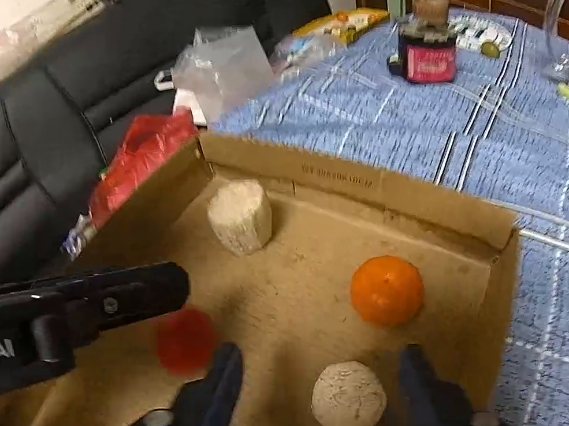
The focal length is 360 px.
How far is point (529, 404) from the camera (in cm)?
13.3
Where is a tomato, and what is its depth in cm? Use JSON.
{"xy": [185, 340], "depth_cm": 15.5}
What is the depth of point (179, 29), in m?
0.781
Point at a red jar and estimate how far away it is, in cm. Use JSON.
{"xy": [427, 62], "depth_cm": 28.3}
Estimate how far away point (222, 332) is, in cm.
17.1
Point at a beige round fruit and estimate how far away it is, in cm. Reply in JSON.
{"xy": [348, 398], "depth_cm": 11.5}
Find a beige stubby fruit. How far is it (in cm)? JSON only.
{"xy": [240, 216], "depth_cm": 17.7}
